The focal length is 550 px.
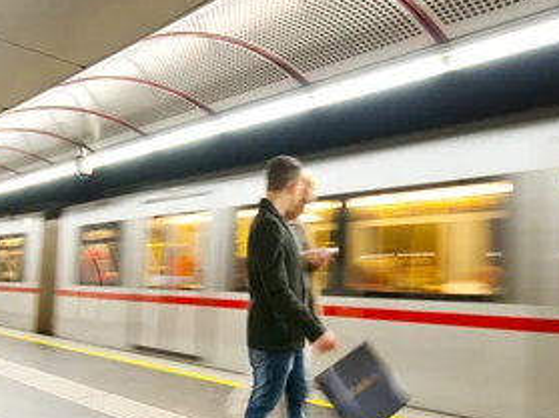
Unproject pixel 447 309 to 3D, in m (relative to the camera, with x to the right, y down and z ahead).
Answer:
(1.42, 0.87, 4.79)

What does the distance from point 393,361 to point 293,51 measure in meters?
2.93

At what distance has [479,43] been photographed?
4.43 meters

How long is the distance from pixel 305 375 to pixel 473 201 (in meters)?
2.42

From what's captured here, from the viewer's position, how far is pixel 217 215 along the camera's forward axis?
270 inches

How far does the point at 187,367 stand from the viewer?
6.75 meters

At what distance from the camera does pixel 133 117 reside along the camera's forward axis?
6901mm

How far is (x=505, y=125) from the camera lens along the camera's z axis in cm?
479

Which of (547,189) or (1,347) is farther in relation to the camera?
(1,347)

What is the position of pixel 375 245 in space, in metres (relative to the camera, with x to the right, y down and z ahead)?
(0.90, 0.36, 5.37)

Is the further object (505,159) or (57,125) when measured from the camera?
(57,125)

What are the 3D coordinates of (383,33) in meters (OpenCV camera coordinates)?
(0.80, -1.37, 4.60)

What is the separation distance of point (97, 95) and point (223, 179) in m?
1.80

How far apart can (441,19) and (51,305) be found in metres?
8.17

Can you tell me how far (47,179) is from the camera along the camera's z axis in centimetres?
971

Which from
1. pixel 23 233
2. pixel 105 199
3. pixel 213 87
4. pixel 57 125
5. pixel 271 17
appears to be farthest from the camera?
pixel 23 233

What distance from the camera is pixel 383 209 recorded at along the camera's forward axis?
5.38 m

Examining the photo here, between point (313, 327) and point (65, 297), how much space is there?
758 cm

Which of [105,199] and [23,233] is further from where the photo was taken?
[23,233]

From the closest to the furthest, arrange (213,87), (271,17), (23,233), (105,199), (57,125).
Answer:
1. (271,17)
2. (213,87)
3. (57,125)
4. (105,199)
5. (23,233)

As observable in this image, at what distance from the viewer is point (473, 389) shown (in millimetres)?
4582

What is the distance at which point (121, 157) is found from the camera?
311 inches

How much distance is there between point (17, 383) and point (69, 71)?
3.55 meters
